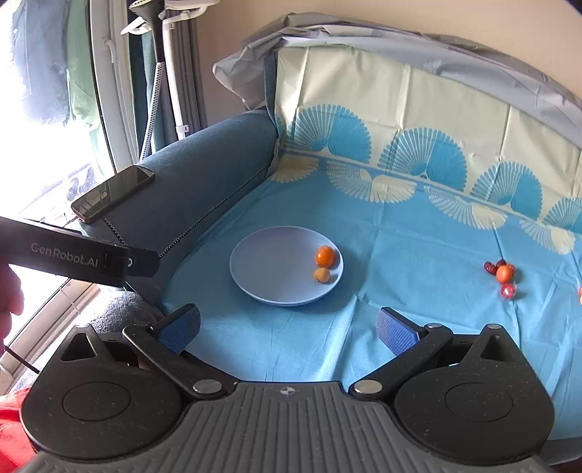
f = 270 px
How far off is the pinkish red fruit at 508,290 from whoever took this picture? Use a full sentence.
Seen from the camera, the pinkish red fruit at 508,290 lies at a depth of 39.0cm.
What's the z-distance of the blue cloth at 418,255 from the camera? Use a full sentence.
The distance from the camera to the blue cloth at 418,255 is 50.4cm.
Guess how far point 393,301 is from the lens. Use a full sentence.
By my estimate, point 393,301 is 41.8cm from the camera.
